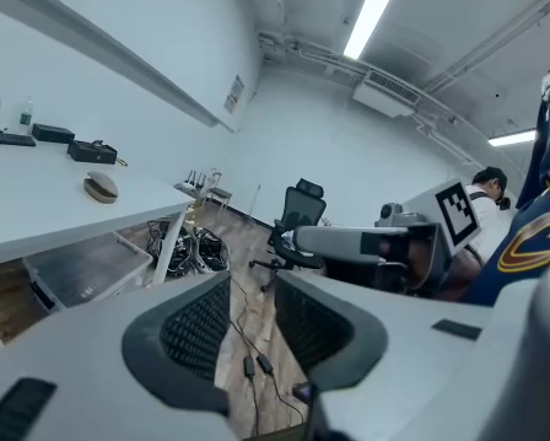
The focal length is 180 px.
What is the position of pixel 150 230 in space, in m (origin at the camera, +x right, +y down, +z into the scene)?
(-1.221, 0.140, 1.616)

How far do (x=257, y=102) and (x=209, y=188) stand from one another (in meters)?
1.870

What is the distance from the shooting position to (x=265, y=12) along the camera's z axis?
4.981 ft

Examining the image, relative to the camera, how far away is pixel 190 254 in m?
1.533

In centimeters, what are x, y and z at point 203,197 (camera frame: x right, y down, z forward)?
(-110.3, -33.8, 269.8)

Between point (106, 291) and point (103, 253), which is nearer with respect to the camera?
point (106, 291)

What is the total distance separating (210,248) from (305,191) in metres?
1.205

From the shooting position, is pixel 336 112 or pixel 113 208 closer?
pixel 113 208

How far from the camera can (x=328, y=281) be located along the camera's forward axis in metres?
0.093

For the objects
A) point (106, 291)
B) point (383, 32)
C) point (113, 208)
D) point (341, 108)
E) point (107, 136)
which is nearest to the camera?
point (113, 208)

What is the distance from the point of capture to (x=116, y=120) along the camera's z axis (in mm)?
1002

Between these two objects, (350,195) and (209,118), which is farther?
(350,195)

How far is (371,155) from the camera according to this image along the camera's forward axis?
309.1 centimetres

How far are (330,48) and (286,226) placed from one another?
8.144ft

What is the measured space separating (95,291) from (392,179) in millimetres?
4081

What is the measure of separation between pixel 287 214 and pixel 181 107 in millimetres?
1734

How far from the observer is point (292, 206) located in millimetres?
2093

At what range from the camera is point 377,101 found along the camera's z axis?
245.1cm

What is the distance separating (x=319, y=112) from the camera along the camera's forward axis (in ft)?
9.739

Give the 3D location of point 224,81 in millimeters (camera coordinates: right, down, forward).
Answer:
(-644, -1801, 1923)

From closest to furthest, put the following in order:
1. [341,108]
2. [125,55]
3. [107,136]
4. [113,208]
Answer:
[113,208] → [125,55] → [107,136] → [341,108]

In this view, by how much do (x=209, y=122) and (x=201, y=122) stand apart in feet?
0.639

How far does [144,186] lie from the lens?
0.760 meters
